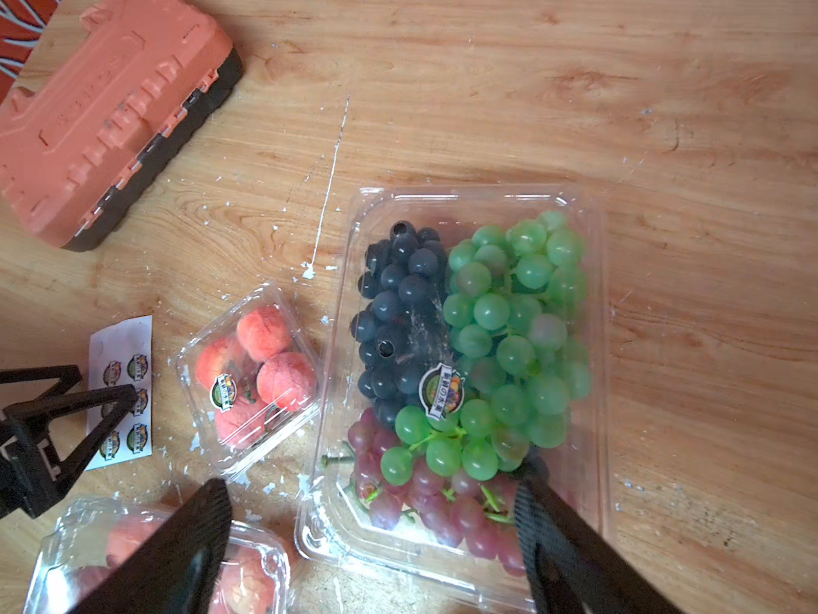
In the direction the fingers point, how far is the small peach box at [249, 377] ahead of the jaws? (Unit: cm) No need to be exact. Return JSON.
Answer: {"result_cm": 14}
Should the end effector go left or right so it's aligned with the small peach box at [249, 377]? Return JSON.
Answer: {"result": "left"}
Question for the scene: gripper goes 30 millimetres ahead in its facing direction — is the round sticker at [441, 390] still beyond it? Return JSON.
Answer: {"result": true}
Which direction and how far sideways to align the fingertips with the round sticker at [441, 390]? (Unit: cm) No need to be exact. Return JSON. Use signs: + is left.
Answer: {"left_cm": -3}
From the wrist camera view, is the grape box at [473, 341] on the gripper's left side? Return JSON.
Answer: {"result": false}
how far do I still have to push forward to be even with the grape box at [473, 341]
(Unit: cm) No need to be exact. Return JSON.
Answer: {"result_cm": 10}
